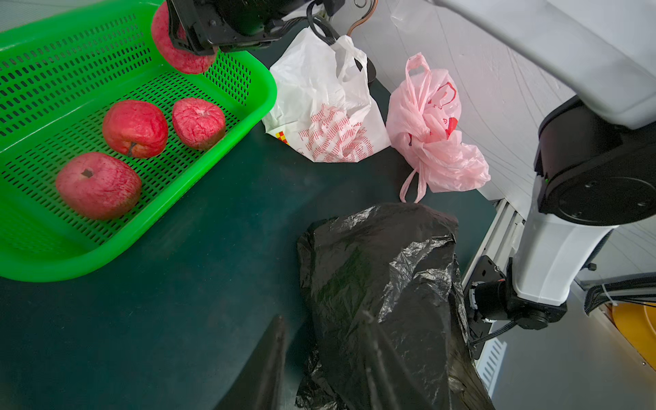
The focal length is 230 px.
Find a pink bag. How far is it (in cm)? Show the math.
Location: (436, 141)
Opposite edges: (414, 55), (446, 191)
Apparent span = √((446 − 414)² + (191 − 55)²) = 140 px
Physical span ≈ 24.4 cm
Depth = focal length × physical span ÷ apparent span = 230 × 24.4 ÷ 140 = 40.1 cm
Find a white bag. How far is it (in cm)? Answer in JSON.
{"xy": [327, 117], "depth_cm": 40.0}
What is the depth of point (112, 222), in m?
0.302
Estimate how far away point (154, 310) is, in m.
0.285
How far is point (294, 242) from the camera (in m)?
0.379
